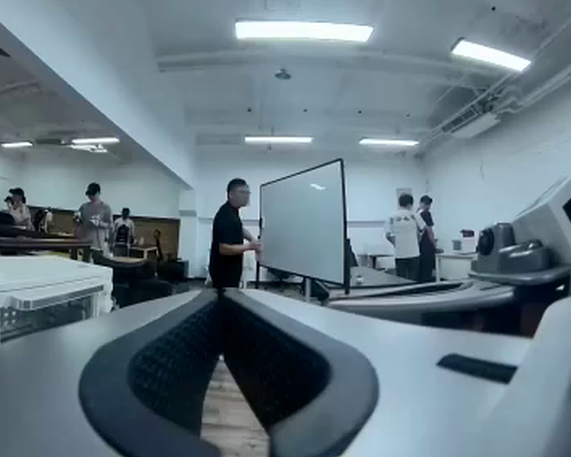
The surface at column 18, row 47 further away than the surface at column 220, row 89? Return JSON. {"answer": false}
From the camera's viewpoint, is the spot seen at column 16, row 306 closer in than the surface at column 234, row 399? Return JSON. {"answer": true}
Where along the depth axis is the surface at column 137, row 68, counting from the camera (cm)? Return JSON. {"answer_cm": 196}
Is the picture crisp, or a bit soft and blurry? A bit soft and blurry
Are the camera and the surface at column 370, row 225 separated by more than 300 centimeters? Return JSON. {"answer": true}
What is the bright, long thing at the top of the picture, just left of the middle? A ceiling light
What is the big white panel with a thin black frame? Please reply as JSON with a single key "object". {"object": "whiteboard"}
